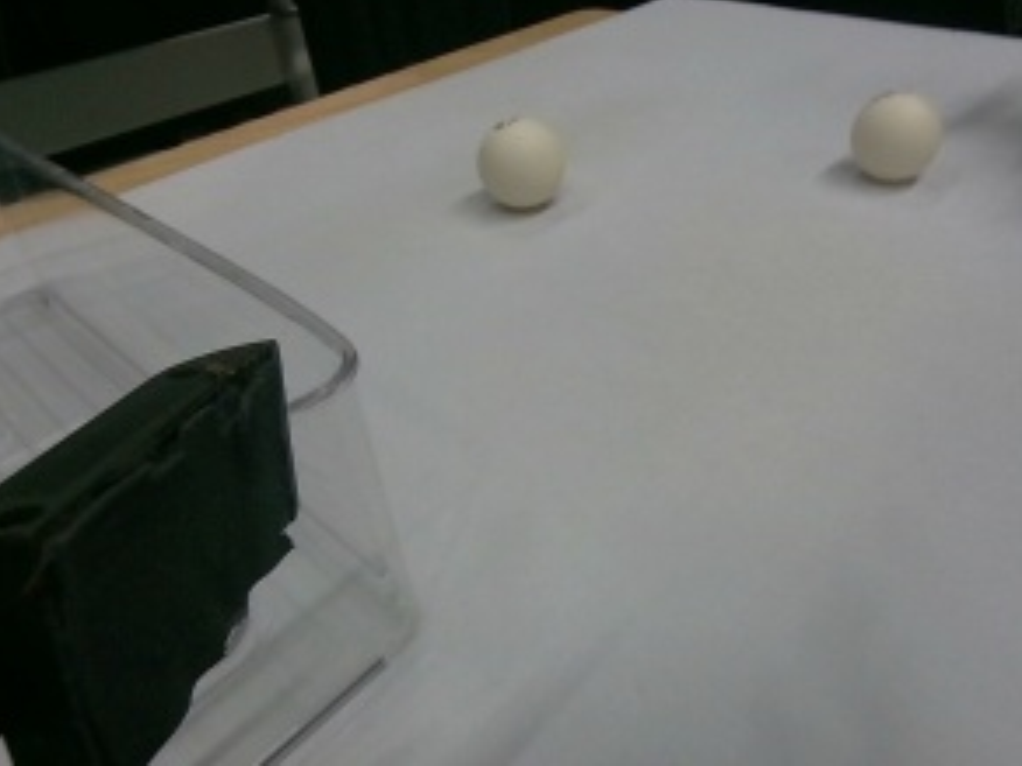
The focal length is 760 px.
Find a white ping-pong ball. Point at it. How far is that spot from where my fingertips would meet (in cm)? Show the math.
Where the fingertips would meet: at (659, 397), depth ≈ 11.4 cm
White ping-pong ball: at (519, 155), depth ≈ 33.4 cm
Forward = object depth - fingertip depth = 33.4 - 11.4 = 22.0 cm
Right of the fingertips ≈ -4.3 cm
Down from the fingertips ≈ -9.2 cm
Distance = √(forward² + right² + down²) = √(22.0² + (-4.3)² + (-9.2)²) = 24.2 cm
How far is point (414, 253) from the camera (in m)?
0.330
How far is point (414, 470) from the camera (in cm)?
22.4
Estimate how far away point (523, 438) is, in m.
0.234
